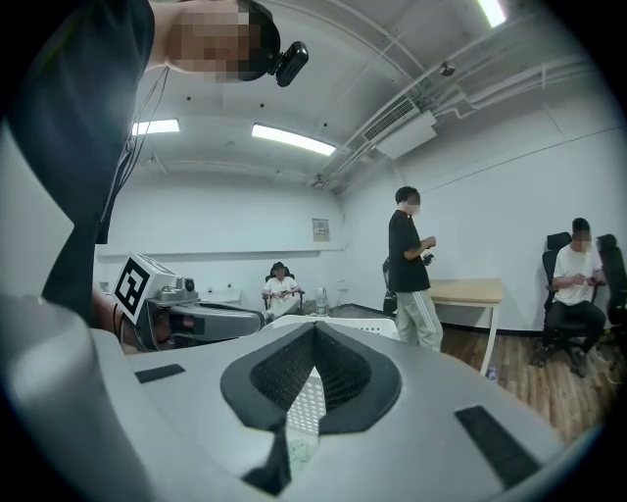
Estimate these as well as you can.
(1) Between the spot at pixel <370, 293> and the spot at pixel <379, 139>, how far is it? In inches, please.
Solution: Best guess: 114.9 inches.
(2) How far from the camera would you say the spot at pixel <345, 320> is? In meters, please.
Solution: About 0.438 meters from the camera.
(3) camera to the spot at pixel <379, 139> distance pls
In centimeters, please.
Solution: Its depth is about 189.0 centimeters.
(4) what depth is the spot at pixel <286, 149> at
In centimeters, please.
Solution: Its depth is about 253.1 centimeters.
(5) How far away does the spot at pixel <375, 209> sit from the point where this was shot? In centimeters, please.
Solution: Its depth is about 292.5 centimeters.
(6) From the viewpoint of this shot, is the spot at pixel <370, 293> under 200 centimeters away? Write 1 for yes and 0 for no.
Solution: 0
